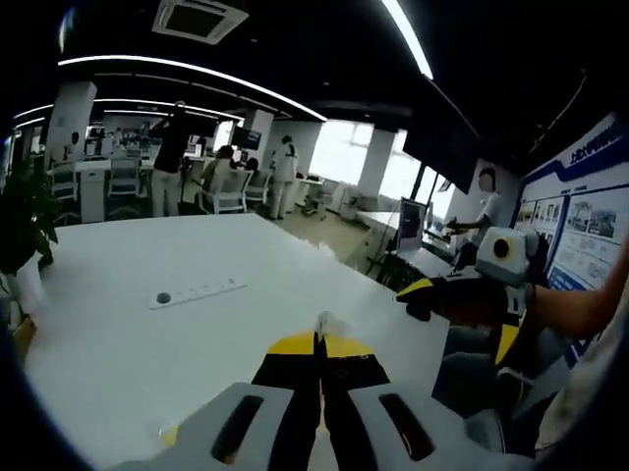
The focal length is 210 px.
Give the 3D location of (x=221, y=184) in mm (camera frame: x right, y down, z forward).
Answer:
(-1153, -600, 2227)

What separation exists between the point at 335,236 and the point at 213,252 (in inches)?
126.82

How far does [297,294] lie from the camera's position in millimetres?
602

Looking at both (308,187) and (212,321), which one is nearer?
(212,321)

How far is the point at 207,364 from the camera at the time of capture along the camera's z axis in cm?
29.4

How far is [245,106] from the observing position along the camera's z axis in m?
5.658

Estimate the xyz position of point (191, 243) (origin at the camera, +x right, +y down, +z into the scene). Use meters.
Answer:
(-0.486, 0.032, 0.686)

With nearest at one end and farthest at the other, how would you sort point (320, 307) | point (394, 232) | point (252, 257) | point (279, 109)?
point (320, 307)
point (252, 257)
point (394, 232)
point (279, 109)

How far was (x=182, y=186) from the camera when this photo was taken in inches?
121.28

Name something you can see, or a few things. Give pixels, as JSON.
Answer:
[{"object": "white table", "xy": [147, 334]}]

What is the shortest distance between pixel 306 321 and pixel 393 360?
0.813 ft

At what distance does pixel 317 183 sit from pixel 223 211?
2846 millimetres

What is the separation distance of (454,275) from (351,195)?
15.774ft

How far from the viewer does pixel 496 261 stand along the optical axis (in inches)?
7.17

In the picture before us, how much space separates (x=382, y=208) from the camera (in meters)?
4.554

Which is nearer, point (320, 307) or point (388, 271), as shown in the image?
point (320, 307)

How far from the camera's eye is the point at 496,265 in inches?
7.20

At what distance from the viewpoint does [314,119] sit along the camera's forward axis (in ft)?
18.377
